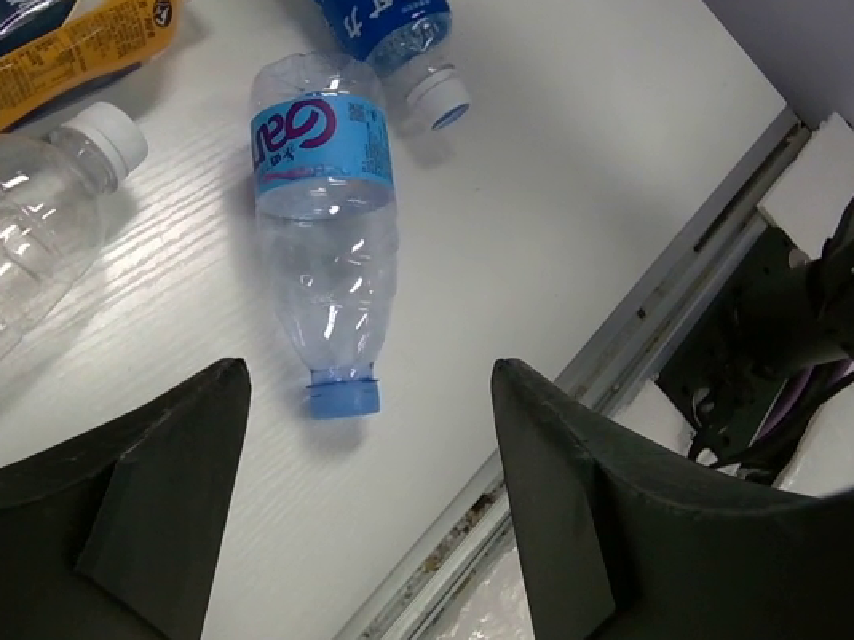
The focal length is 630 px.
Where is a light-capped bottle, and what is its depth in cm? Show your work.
Pixel: (324, 227)
Edges: (315, 54), (340, 417)
Size in the image = √((340 − 315)² + (417 − 54)²) = 364 px
True size ≈ 16.3 cm
Distance = focal length × true size ÷ size in the image = 630 × 16.3 ÷ 364 = 28.2 cm
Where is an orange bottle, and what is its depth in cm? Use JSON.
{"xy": [3, 29], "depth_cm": 22.9}
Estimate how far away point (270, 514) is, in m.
0.267
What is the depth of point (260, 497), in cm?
26.8
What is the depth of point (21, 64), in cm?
23.6
